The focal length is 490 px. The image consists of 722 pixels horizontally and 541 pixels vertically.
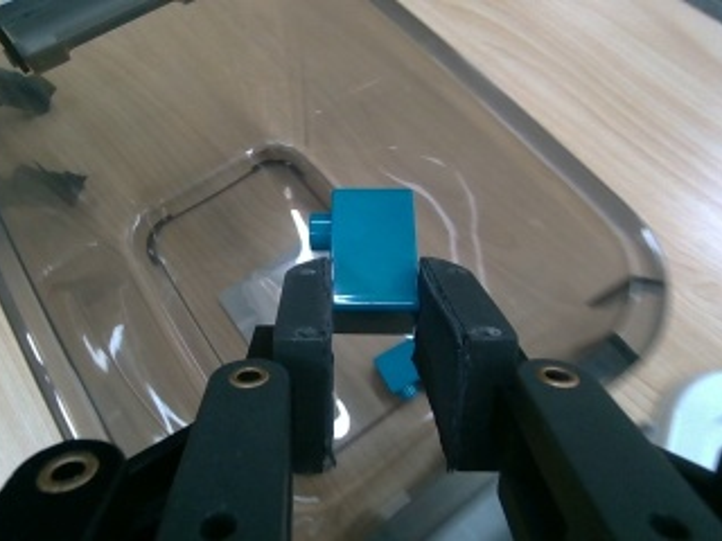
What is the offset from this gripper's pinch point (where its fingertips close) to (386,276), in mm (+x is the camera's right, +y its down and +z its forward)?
(3, -5, 0)

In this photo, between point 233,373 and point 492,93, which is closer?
point 233,373

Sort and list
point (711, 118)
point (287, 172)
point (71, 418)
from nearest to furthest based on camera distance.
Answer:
point (71, 418) → point (287, 172) → point (711, 118)

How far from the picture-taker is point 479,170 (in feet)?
0.612

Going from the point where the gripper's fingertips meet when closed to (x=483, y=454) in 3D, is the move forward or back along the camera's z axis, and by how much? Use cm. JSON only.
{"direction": "back", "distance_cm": 3.3}

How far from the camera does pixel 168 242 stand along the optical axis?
282 millimetres

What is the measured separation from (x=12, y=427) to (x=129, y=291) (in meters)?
0.088

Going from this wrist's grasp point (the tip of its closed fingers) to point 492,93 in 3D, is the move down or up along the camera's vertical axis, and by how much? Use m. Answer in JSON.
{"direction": "up", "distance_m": 0.066}

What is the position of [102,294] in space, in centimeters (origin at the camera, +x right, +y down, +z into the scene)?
(-14.6, 1.3, 26.9)

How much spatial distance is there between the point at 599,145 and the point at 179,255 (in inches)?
10.57

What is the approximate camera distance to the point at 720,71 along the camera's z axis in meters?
0.347

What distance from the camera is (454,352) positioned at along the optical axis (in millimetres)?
79

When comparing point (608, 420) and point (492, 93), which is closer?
point (608, 420)

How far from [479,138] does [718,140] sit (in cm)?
23.8

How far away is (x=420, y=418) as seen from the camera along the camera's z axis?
0.806ft

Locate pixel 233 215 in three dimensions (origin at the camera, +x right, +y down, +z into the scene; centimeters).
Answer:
(-7.6, -3.3, 29.0)

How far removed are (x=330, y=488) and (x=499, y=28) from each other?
0.328 meters

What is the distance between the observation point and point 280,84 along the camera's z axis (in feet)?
0.914

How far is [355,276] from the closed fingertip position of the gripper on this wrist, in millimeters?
7

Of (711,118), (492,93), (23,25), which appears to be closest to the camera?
(492,93)

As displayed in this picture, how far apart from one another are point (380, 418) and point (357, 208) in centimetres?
14.7

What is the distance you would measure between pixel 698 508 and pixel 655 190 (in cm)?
30.3

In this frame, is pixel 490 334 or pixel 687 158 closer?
pixel 490 334

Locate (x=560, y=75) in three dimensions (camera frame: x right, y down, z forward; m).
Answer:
(0.136, -0.134, 0.342)

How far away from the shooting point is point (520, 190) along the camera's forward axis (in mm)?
173

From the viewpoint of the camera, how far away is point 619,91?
1.105 feet

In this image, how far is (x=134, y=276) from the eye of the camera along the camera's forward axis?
10.77 inches
